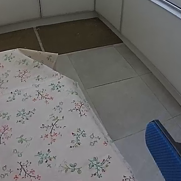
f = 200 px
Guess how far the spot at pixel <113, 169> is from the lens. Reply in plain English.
It's 385 mm away.
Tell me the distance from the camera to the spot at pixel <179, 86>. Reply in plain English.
Roughly 800 mm from the viewpoint.
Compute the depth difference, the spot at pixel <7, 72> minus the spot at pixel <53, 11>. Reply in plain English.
I'd say -709 mm.
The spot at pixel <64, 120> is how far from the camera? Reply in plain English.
Roughly 473 mm.
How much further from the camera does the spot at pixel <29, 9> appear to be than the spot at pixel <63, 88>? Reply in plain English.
Around 664 mm, I think.
